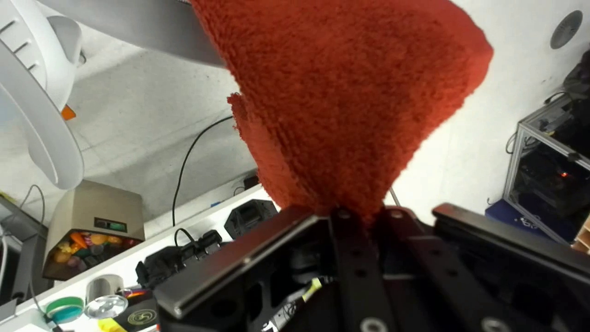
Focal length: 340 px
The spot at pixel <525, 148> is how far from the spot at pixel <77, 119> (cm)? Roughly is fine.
~260 centimetres
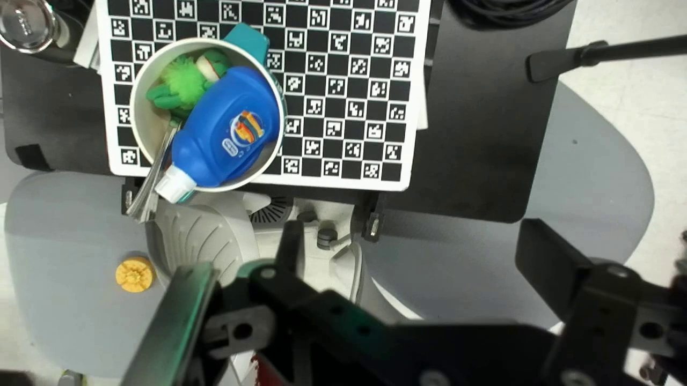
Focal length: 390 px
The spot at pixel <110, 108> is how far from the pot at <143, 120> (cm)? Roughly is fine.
~7 centimetres
